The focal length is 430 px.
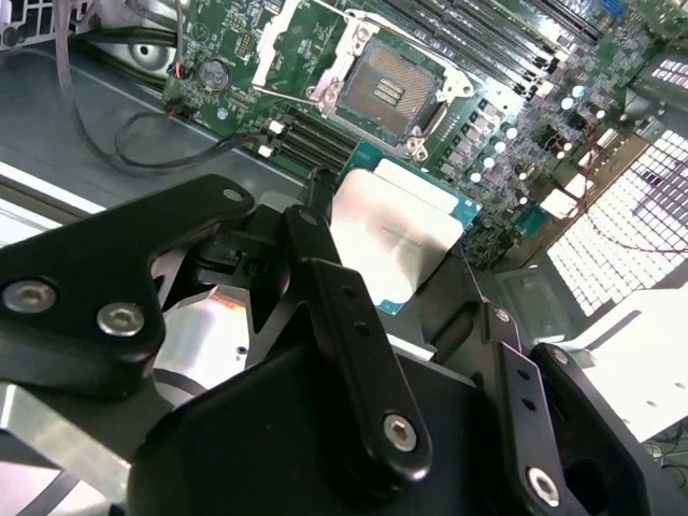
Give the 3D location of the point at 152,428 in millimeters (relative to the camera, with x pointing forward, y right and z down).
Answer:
(61, -28, 25)

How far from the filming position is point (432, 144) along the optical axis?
31.9 cm

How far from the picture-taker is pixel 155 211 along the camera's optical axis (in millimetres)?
90

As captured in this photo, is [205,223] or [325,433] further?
[205,223]

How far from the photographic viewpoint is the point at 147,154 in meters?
0.261

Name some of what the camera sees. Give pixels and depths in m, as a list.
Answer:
- cpu (399, 231): 0.142 m

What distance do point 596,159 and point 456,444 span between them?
0.301m

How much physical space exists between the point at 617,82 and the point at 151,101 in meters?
0.332

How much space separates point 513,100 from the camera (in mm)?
298

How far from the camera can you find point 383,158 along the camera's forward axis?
0.140m

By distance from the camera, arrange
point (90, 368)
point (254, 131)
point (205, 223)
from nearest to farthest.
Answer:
1. point (90, 368)
2. point (205, 223)
3. point (254, 131)

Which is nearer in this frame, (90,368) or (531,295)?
(90,368)

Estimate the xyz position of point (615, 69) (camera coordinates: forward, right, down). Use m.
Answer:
(0.286, 0.185, -0.127)

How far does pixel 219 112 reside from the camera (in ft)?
1.021

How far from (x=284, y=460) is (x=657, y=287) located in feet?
0.775

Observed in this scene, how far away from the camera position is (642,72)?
0.932 feet

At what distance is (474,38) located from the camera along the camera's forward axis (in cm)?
27.8

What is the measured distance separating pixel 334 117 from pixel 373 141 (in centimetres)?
3.4
